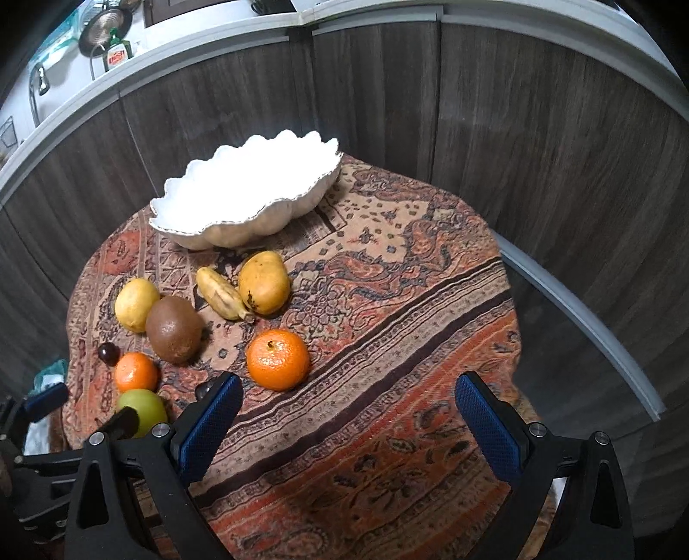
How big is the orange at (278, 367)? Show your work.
Actual size ≈ 4.5 cm
Edge pixels: (278, 329), (278, 390)
Apparent size = 390 - 329 = 61 px
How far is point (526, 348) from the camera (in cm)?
41.0
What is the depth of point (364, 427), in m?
0.175
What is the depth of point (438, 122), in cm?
33.1
